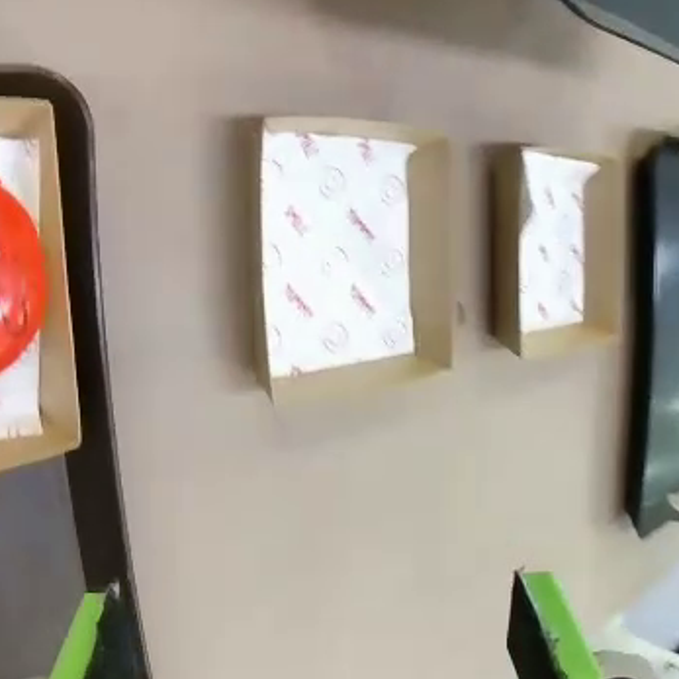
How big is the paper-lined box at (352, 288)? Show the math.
Physical size: about 15.3 cm
Opposite edges: (349, 120), (355, 390)
Size in pixels = sqrt((355 - 349)^2 + (390 - 120)^2) = 270 px
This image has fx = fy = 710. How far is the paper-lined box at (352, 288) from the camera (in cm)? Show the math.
Depth = focal length * physical size / size in pixels = 710 * 15.3 / 270 = 40.2 cm
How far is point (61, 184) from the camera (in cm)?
27.7
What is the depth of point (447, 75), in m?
0.433
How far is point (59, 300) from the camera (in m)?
0.272
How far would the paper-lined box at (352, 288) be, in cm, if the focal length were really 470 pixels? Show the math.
Depth = focal length * physical size / size in pixels = 470 * 15.3 / 270 = 26.6 cm
